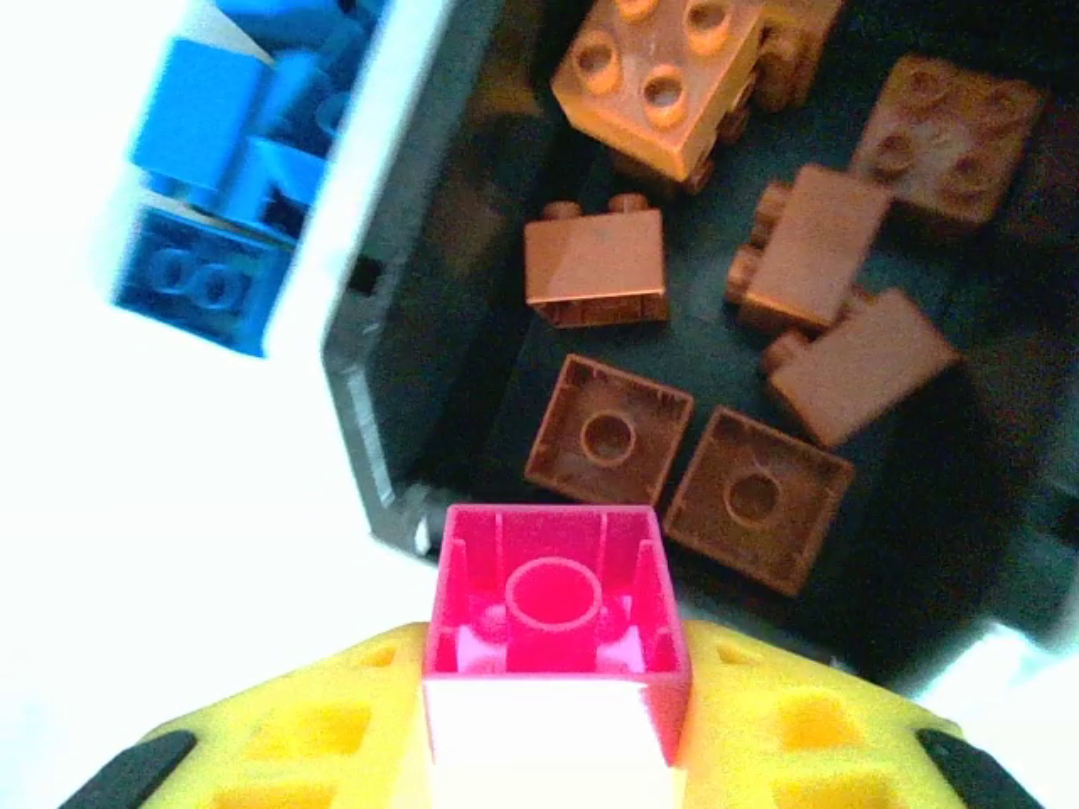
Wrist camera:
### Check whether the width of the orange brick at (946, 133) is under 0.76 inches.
no

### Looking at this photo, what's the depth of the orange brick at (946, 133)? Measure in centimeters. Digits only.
14.6

